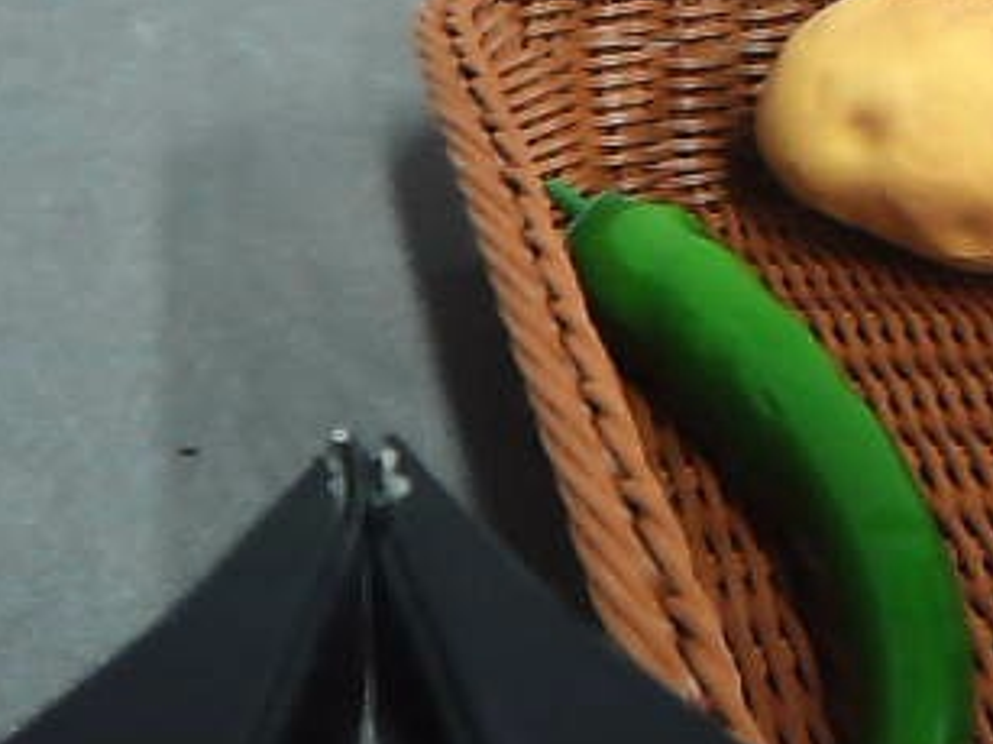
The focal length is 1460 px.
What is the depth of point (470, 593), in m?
0.098
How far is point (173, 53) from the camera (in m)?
0.448
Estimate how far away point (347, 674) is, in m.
0.113
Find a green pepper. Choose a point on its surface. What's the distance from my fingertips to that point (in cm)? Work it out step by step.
Where the fingertips would meet: at (379, 542), depth: about 12.3 cm
Green pepper: at (684, 308), depth: about 28.8 cm
Ahead = object depth - fingertip depth = 28.8 - 12.3 = 16.5 cm
Right of the fingertips: about 6.1 cm
Down from the fingertips: about -0.6 cm
Straight-line distance = sqrt(ahead^2 + right^2 + down^2) = sqrt(16.5^2 + 6.1^2 + (-0.6)^2) = 17.6 cm
